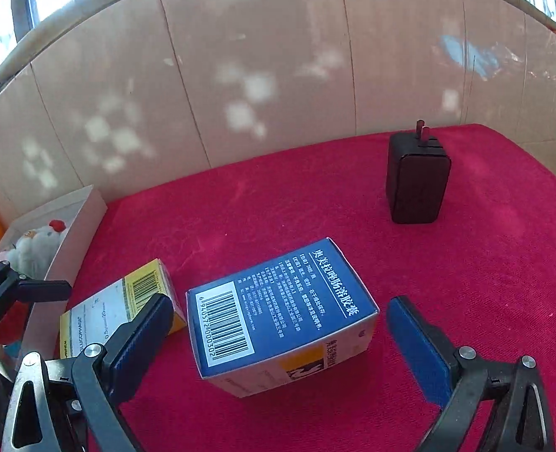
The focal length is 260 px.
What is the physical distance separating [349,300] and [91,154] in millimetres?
353

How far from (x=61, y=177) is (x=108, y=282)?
0.710 feet

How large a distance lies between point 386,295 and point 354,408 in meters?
0.08

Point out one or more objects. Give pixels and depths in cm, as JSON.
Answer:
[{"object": "blue box", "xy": [283, 314], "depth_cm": 10.6}, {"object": "black charger", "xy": [417, 182], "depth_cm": 16.5}]

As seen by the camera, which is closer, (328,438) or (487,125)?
(328,438)

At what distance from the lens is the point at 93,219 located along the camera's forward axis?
0.27 meters

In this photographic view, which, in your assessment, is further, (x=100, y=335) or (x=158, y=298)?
(x=100, y=335)

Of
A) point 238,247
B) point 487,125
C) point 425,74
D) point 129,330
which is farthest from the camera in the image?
point 487,125

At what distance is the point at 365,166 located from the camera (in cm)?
26.5

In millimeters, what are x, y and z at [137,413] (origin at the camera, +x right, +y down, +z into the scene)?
(-92, 123, 116)

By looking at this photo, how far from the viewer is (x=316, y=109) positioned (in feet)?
0.95

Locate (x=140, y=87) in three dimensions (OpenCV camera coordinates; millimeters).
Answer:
(-159, -160, 236)

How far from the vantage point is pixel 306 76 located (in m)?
0.26

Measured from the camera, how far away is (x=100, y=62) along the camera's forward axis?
0.20 metres

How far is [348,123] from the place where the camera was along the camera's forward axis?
12.12 inches

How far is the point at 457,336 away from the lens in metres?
0.12

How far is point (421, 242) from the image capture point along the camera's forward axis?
0.18 m

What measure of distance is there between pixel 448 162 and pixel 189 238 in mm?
225
